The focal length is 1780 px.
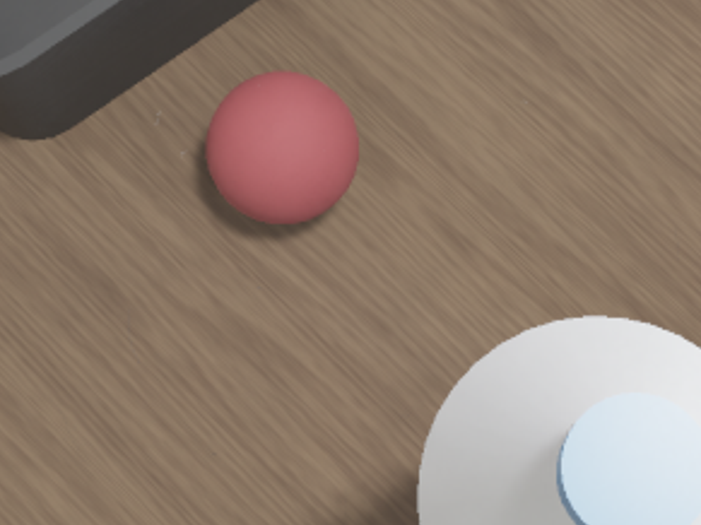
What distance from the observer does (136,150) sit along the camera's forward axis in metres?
0.693

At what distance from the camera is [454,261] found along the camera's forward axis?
26.70 inches

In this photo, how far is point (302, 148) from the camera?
2.078 feet

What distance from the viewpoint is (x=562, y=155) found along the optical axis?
685 millimetres

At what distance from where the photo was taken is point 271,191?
0.638 metres
